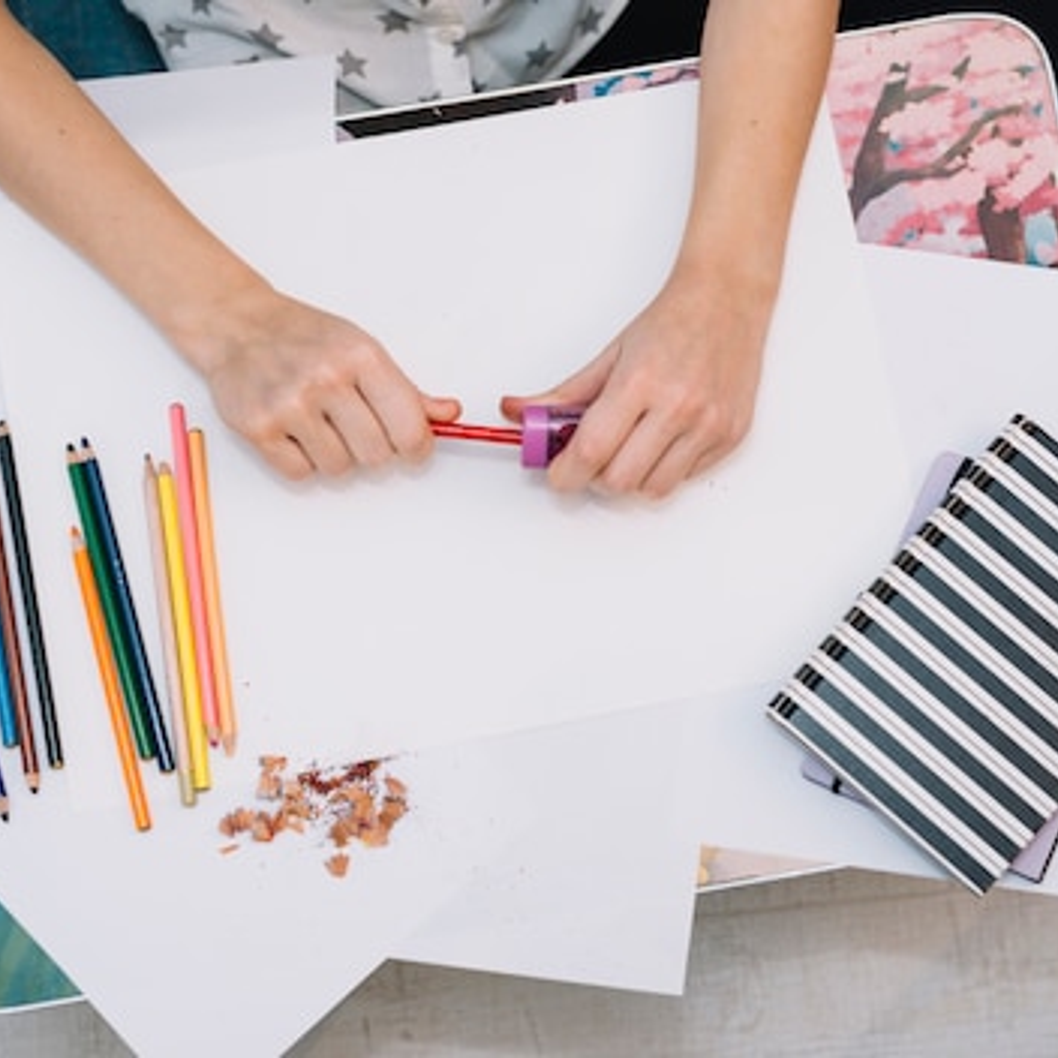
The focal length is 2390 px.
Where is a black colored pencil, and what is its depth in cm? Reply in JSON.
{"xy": [28, 599], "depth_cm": 119.0}
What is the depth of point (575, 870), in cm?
117.1
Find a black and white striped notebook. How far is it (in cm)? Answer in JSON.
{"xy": [999, 650], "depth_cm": 115.7}
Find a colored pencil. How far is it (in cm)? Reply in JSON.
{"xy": [166, 629], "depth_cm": 118.8}
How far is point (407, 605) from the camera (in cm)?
119.2
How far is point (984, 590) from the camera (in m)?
1.160
